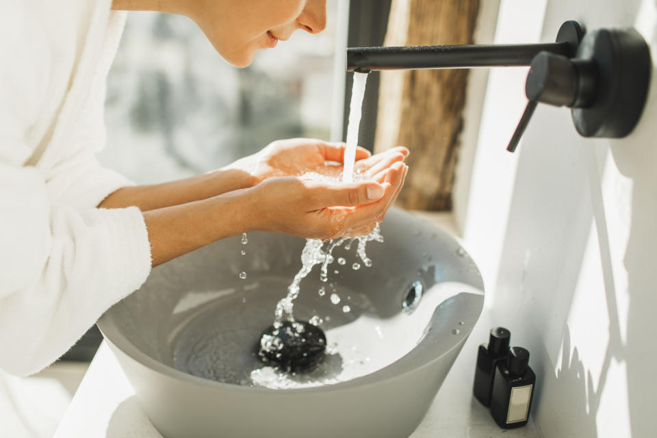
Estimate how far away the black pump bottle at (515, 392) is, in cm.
67.6
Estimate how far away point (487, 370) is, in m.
0.710
